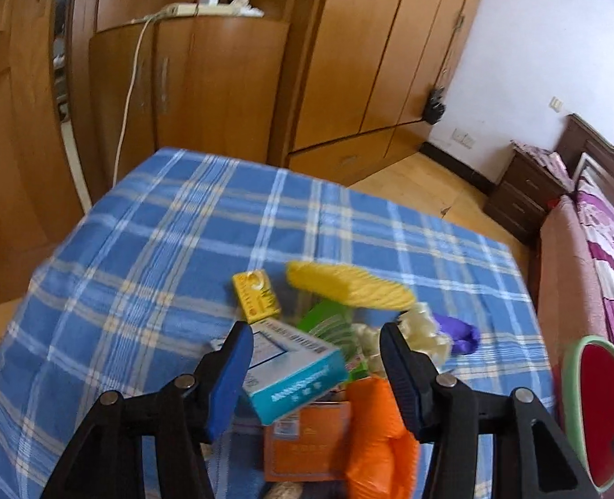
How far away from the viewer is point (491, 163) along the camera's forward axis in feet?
5.532

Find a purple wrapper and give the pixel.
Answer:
[458, 334]

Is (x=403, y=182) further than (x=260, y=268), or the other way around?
(x=403, y=182)

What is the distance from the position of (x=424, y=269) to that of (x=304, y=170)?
0.751 m

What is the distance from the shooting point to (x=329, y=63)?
2.231 ft

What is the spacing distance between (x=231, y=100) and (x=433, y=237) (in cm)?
60.8

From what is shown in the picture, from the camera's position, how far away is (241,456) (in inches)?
5.33

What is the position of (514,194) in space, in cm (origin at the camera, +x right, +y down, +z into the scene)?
(132.3, -36.4, 138.6)

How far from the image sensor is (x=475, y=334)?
0.198m

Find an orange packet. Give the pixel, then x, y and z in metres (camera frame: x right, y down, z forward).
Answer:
[307,442], at (-0.001, 0.093, 0.110)

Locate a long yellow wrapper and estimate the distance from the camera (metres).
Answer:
(350, 292), 0.168 metres

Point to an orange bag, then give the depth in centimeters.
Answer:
(379,445), 10.3 centimeters

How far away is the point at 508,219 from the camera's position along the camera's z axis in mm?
1482

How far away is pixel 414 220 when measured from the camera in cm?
34.9

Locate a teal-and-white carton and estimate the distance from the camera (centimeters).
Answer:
(294, 370), 11.4 centimeters

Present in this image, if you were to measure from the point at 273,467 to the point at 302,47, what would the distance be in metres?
0.813

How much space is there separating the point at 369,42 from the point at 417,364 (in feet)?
3.235

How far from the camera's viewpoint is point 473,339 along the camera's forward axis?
0.199 meters

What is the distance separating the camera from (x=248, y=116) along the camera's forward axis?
2.327 feet

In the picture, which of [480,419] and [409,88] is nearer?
[480,419]

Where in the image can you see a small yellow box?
(257, 296)

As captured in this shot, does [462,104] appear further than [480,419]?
Yes

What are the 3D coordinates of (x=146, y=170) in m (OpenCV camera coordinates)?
(-0.213, -0.105, 0.312)
